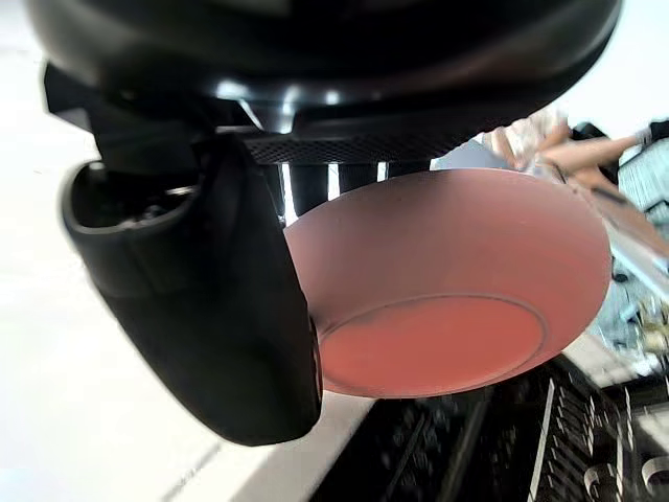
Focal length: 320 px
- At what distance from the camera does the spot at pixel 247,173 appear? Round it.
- 5 centimetres
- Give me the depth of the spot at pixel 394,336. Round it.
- 12 centimetres
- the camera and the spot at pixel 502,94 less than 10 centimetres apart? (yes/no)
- Yes
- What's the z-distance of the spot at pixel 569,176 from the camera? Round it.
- 119 centimetres
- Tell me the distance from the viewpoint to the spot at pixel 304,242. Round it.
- 9 centimetres
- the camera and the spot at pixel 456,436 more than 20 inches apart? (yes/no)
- No
